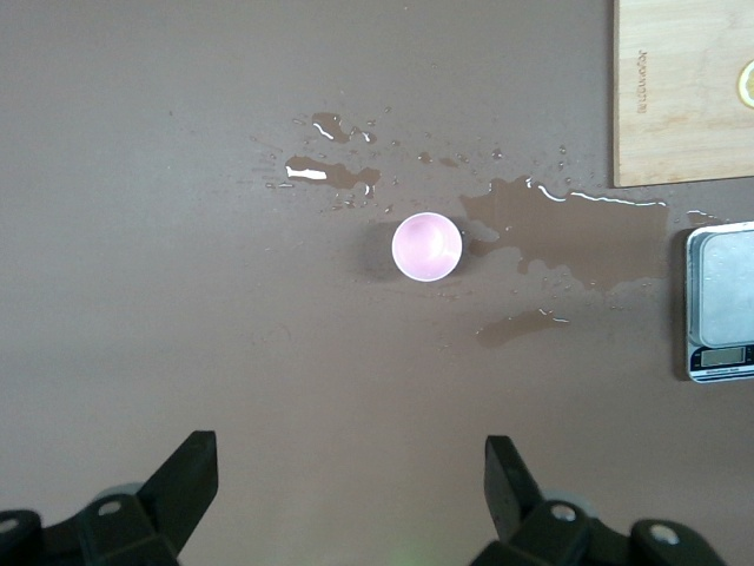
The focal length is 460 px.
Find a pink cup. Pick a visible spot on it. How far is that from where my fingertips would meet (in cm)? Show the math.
Where the fingertips would meet: pixel (352, 460), depth ~ 16.4 cm
Pink cup: pixel (428, 247), depth ~ 53.7 cm
Ahead = object depth - fingertip depth = 53.7 - 16.4 = 37.3 cm
Right of the fingertips ~ 6.6 cm
Down from the fingertips ~ -11.0 cm
Total distance = sqrt(ahead**2 + right**2 + down**2) = sqrt(37.3**2 + 6.6**2 + (-11.0)**2) = 39.4 cm
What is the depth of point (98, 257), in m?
0.602
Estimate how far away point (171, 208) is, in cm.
58.8
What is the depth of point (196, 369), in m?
0.627
